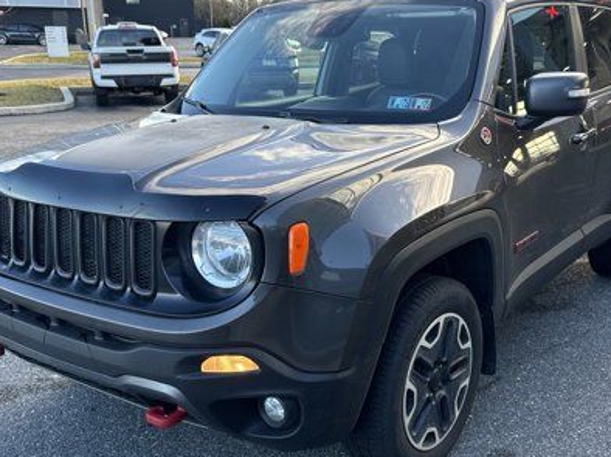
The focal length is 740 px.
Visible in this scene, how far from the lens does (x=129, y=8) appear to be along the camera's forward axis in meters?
74.3

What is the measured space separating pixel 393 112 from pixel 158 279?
1.34 metres

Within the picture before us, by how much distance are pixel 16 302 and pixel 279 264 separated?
3.63ft

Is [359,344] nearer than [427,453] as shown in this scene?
Yes

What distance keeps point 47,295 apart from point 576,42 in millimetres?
3026

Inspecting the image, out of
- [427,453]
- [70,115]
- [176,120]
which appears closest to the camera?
[427,453]

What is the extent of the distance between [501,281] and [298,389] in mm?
1224

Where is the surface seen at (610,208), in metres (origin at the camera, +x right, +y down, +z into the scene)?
(1.88, -0.13, 4.42)

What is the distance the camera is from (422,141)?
281 centimetres

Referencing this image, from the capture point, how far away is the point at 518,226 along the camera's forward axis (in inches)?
128

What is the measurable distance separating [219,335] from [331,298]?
1.19 feet

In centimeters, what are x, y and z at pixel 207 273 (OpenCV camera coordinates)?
(-31, 14, 233)

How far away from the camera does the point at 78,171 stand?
2.62 m

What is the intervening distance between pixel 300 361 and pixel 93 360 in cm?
70

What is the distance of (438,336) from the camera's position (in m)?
2.81

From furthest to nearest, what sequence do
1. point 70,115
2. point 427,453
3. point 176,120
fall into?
point 70,115
point 176,120
point 427,453

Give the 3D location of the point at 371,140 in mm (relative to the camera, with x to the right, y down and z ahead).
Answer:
(255, -339, 2835)

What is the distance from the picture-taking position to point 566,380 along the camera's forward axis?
3675 mm

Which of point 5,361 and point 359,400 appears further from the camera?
point 5,361

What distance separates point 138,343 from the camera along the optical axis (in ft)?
7.76

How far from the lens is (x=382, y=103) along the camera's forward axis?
325 cm

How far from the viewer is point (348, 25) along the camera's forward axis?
145 inches

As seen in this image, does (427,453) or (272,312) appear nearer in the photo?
(272,312)
